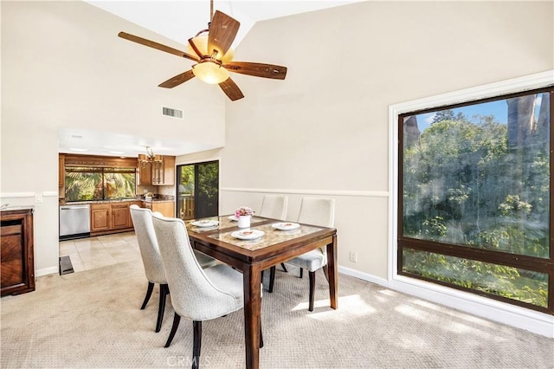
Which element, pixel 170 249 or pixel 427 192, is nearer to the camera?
pixel 170 249

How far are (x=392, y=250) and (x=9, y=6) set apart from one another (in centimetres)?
555

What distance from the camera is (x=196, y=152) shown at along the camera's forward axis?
5.96m

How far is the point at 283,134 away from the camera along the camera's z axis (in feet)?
13.0

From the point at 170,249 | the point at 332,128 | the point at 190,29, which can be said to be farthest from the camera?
the point at 190,29

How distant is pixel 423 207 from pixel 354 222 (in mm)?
824

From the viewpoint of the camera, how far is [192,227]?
239 centimetres

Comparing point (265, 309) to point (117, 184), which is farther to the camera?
point (117, 184)

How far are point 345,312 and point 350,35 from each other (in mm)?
3324

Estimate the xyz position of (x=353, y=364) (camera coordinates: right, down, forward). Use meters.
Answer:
(0.54, 1.27, 1.64)

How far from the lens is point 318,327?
6.69ft

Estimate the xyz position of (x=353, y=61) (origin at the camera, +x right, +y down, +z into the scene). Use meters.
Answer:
(1.01, -1.61, 3.05)

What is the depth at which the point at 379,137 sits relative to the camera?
2.87 m

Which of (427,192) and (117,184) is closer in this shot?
(427,192)

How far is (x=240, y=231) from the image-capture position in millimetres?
2166

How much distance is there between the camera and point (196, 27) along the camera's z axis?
3.89 metres

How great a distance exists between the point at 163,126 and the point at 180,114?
1.34ft

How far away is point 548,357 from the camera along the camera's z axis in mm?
1695

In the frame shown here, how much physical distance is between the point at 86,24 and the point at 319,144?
3781 mm

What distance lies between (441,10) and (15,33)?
498 centimetres

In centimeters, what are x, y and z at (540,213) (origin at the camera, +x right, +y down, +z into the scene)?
(228, 25, 201)

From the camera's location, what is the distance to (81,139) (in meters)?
4.03

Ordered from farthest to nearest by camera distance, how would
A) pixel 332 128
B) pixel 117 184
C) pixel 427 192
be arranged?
pixel 117 184
pixel 332 128
pixel 427 192
